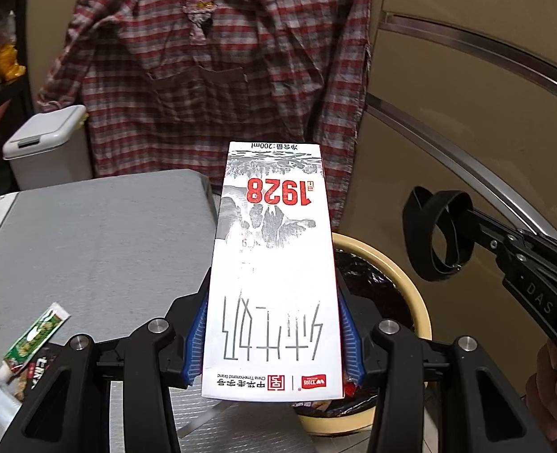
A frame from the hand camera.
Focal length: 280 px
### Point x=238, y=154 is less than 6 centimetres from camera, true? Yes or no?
No.

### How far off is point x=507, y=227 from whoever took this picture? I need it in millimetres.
140 millimetres.

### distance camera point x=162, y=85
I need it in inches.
24.0 inches.

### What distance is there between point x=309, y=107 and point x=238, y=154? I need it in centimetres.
48.1 centimetres.

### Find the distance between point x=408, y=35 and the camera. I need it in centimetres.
34.7 centimetres.

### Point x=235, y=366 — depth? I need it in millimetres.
81 millimetres.

